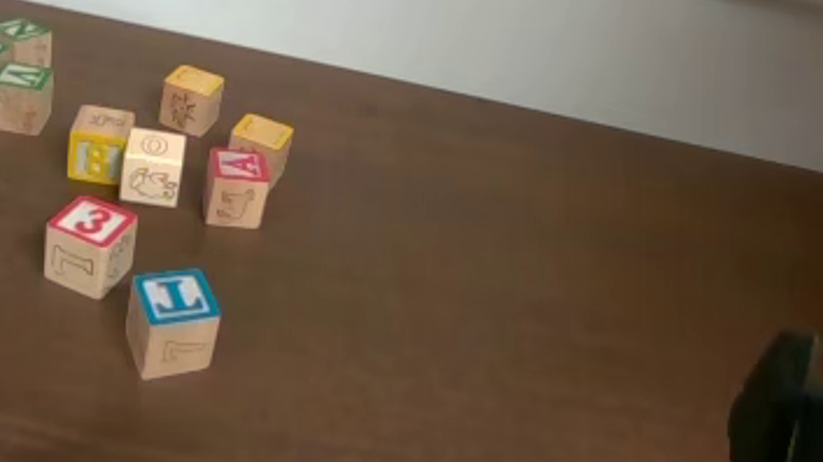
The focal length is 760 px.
- open gripper how much for the red-faced cube at 94,229? In centimeters, please. Number only.
= 3.9
